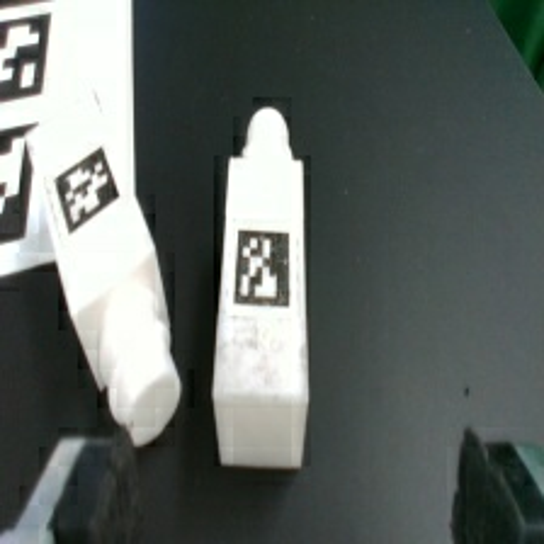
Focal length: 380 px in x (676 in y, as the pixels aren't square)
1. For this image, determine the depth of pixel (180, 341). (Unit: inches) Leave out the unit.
6.4
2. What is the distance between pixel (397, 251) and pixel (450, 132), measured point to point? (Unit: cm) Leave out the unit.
6.5
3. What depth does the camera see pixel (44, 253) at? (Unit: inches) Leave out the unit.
6.9
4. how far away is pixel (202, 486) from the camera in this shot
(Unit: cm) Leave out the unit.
14.1
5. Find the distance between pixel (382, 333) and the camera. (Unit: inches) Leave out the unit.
6.6
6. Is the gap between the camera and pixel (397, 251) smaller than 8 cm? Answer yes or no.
No
